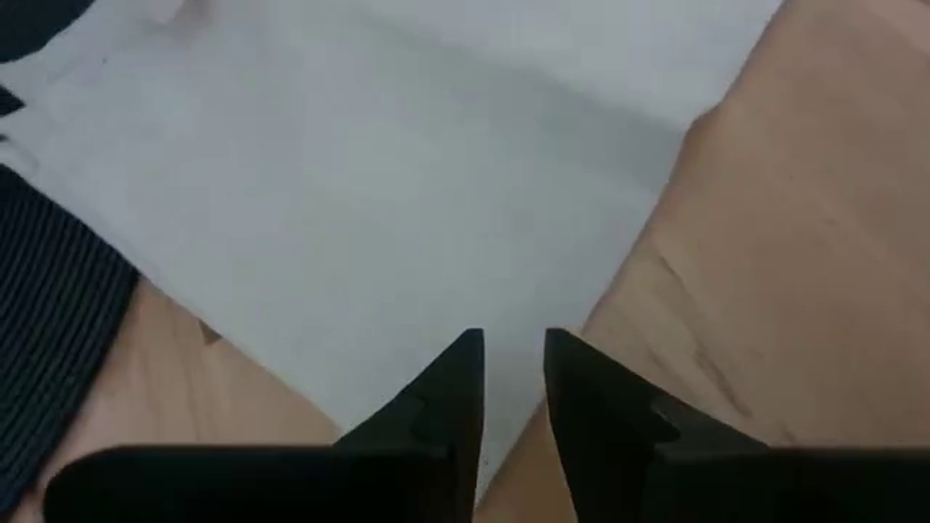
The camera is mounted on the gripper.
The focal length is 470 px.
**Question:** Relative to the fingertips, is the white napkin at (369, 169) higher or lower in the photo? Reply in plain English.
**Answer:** The white napkin at (369, 169) is higher in the photo.

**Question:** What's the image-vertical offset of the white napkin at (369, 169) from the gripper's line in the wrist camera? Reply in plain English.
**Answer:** You need 31 millimeters up.

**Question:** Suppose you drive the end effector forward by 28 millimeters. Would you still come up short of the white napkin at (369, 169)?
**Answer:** Yes

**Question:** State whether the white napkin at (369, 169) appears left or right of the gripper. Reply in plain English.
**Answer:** Easy: left.

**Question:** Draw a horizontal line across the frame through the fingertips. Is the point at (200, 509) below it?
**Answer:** Yes.

